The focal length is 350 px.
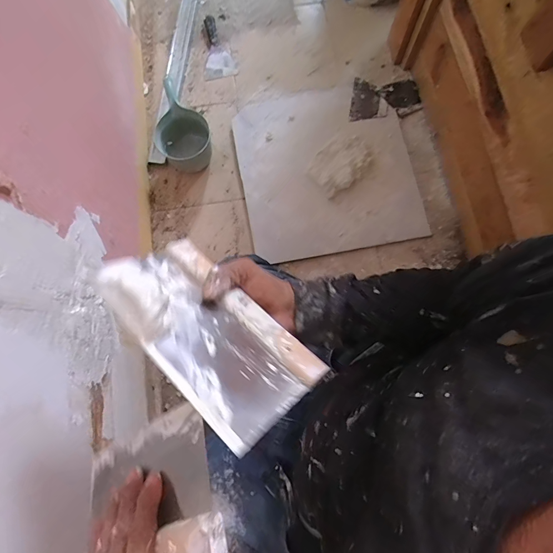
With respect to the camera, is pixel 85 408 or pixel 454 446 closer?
pixel 454 446

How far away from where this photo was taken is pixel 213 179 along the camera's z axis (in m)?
0.952

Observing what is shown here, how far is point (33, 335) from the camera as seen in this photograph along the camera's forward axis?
437mm

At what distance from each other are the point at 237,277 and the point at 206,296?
0.038 m

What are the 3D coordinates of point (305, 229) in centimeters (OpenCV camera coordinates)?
(7.7, -12.6, 91.5)

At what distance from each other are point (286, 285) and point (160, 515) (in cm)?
23.3

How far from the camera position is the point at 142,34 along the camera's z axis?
3.552 feet

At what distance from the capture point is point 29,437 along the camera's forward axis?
40.4 centimetres

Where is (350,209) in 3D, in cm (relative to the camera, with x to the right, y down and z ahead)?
(20.2, -18.2, 93.9)

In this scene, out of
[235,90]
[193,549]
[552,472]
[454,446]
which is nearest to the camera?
[552,472]

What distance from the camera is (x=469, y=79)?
2.534 feet

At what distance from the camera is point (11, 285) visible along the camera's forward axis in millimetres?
409

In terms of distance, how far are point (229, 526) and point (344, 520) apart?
28.1 cm

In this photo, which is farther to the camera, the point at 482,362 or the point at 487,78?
the point at 487,78

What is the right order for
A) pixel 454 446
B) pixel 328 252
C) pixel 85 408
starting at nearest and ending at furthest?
pixel 454 446
pixel 85 408
pixel 328 252

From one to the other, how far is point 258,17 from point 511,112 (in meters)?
0.875

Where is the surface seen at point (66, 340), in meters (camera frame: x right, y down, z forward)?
(-0.302, 0.092, 0.497)

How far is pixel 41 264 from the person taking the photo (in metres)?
0.471

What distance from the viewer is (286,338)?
314 mm

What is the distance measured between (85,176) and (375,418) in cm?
64.6

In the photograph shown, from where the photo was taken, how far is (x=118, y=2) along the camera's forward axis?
931 millimetres

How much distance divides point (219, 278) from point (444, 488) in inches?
8.93

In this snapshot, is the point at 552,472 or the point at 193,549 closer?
the point at 552,472
